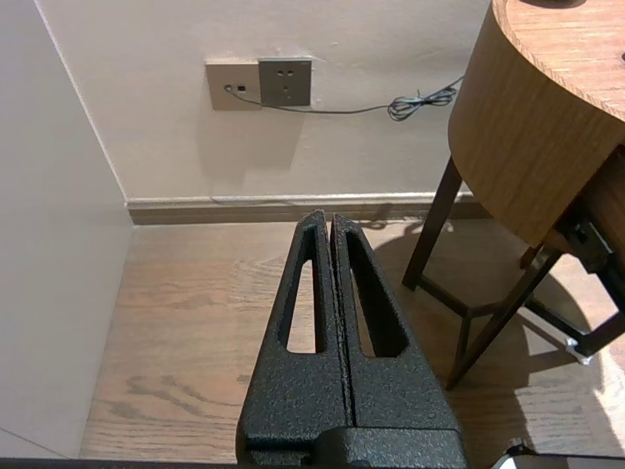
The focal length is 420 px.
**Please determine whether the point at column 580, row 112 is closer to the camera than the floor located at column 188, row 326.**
Yes.

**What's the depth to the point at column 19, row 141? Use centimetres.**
50.0

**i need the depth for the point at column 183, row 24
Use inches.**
23.4

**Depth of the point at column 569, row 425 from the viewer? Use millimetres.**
694

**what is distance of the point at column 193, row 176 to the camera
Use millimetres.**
820

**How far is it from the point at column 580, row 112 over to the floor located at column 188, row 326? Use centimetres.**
66.5

